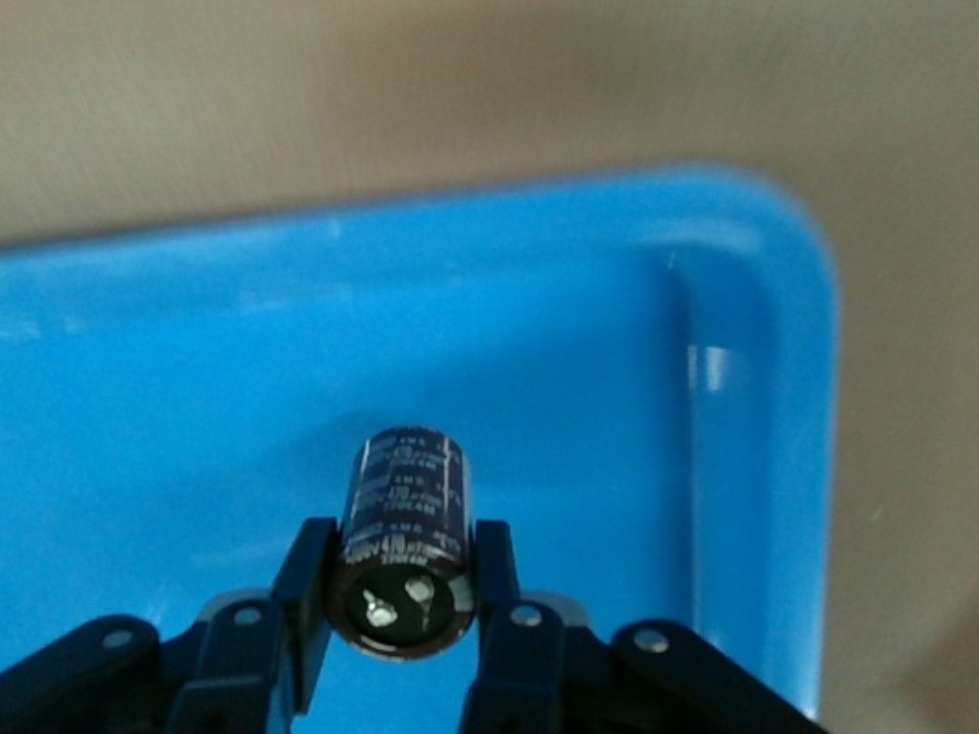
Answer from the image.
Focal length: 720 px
In this image, is the capacitor narrower than 0.41 inches? Yes or no? No.
what length is the capacitor
Use inches. Number only. 2.0
